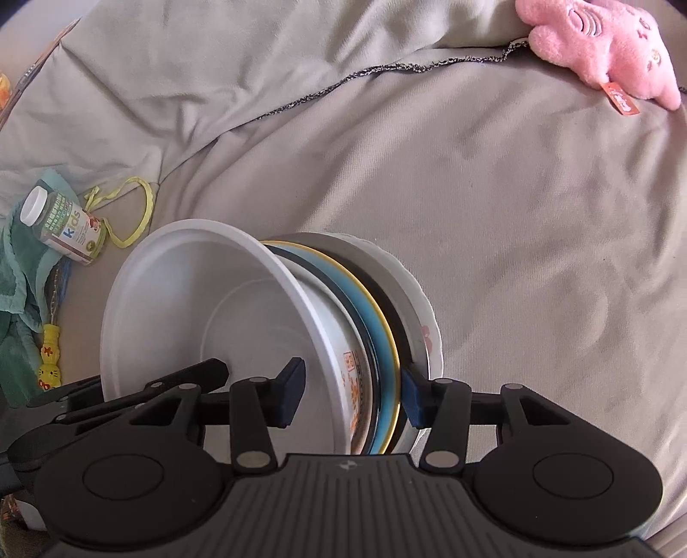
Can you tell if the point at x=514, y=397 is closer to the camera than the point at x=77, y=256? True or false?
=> True.
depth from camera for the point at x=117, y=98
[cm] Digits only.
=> 31.4
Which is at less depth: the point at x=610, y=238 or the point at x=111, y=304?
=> point at x=111, y=304
